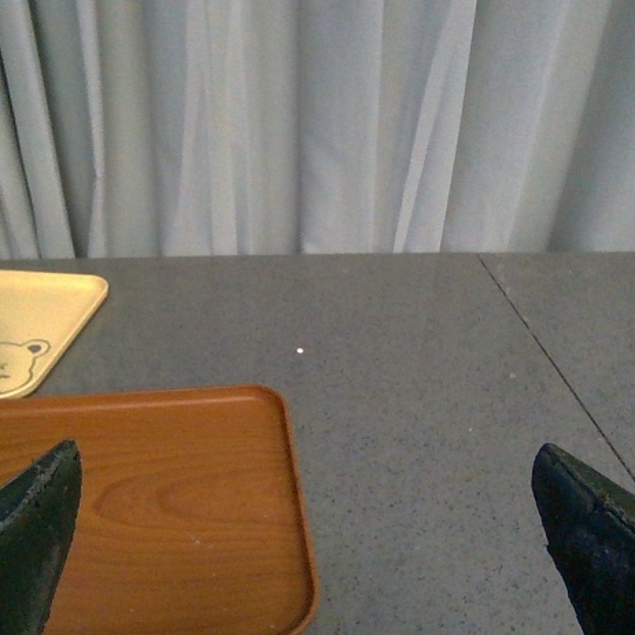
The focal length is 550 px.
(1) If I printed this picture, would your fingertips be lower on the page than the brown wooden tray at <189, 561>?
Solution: no
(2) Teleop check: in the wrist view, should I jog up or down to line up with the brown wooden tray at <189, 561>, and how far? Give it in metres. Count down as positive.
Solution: +0.226
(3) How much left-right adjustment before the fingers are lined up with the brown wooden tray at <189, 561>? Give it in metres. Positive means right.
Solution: -0.054
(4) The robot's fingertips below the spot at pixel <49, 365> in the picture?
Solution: yes
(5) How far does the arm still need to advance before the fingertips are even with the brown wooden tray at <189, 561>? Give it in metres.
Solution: 0.150
